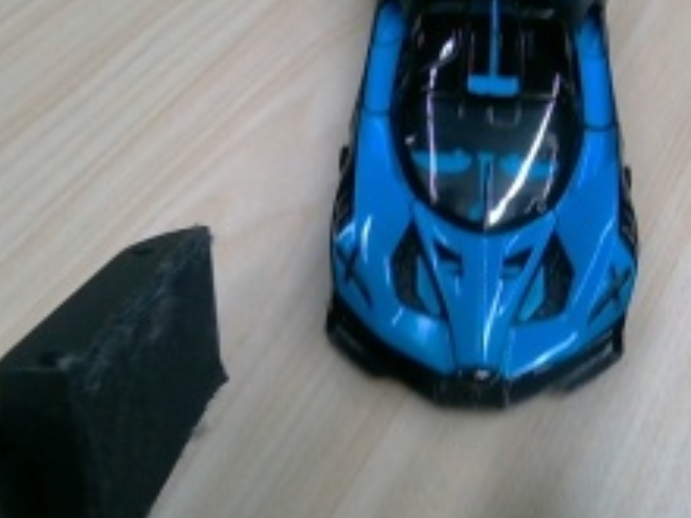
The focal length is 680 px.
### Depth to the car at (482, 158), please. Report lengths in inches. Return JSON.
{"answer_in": 6.0}

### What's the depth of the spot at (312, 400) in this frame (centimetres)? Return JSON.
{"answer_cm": 15.6}

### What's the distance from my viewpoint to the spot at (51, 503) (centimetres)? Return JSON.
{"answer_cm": 7.2}

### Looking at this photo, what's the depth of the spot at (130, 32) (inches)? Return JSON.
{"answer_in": 8.4}

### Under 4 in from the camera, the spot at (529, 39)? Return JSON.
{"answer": false}

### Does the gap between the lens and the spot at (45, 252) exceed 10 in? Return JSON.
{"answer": false}

